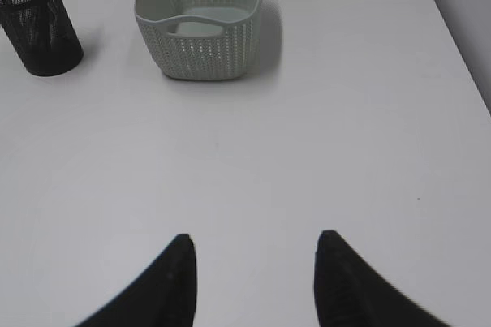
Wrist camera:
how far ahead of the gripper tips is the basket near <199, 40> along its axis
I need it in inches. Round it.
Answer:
15 inches
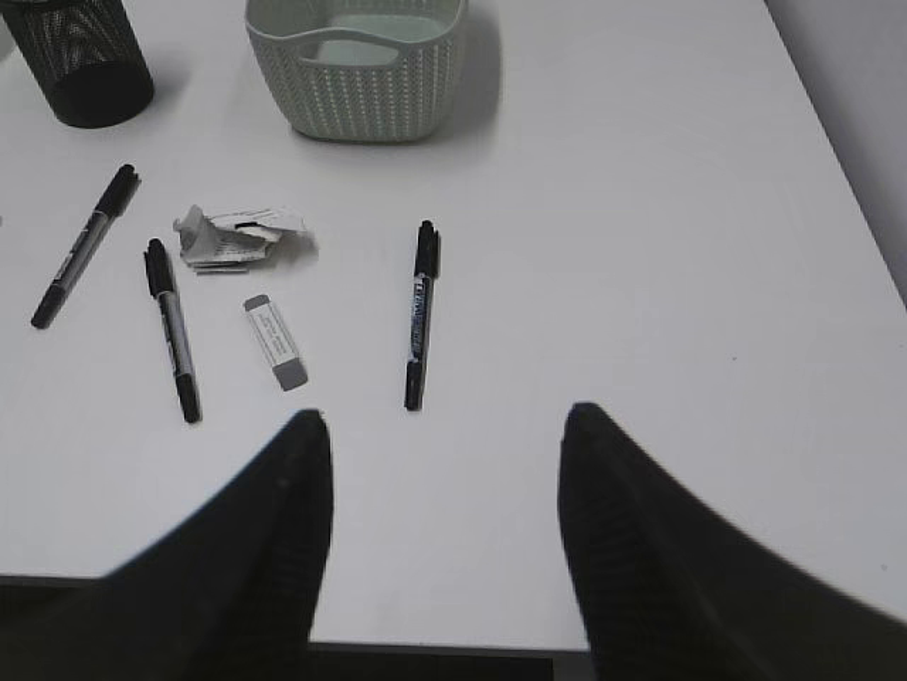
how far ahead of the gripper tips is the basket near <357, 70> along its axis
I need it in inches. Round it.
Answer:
15 inches
